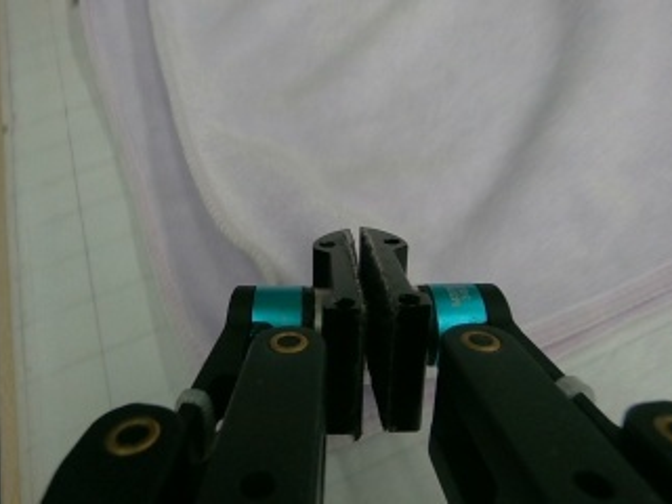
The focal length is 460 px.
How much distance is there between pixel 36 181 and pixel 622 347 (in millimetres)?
200

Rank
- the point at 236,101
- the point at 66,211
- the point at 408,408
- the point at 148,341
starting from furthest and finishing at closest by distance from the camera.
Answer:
the point at 236,101
the point at 66,211
the point at 148,341
the point at 408,408

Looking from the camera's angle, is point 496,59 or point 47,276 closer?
point 47,276

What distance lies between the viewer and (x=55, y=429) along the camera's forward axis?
119 mm

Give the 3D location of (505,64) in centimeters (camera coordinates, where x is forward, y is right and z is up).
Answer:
(18.5, 6.7, 7.5)

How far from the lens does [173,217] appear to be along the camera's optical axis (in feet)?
0.502

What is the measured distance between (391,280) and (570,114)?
0.406 feet

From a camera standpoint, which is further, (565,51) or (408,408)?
(565,51)

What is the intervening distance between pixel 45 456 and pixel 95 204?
0.274 ft

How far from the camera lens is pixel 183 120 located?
177mm

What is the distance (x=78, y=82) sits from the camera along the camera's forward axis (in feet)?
0.641

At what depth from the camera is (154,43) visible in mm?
207

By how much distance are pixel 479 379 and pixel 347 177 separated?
0.105 meters

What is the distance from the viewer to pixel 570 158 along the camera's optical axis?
0.522 ft

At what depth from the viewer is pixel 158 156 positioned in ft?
0.552

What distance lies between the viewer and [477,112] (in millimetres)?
172

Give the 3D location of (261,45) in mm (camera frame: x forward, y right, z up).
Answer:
(201, -33, 92)

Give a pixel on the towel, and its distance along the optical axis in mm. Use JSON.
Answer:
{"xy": [494, 135], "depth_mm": 165}
